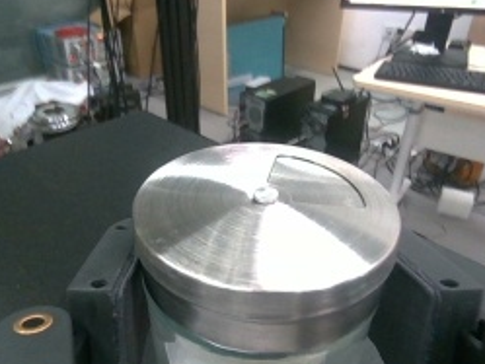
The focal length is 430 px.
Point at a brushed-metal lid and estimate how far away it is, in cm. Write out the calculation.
Location: (267, 232)
Edges: (137, 248), (394, 248)
Size in the image = 394 - 137 = 257 px
True size ≈ 4.6 cm
Distance = focal length * true size / size in the image = 430 * 4.6 / 257 = 7.7 cm
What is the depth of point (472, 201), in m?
1.744
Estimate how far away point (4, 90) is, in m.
2.951
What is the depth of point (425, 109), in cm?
161.2
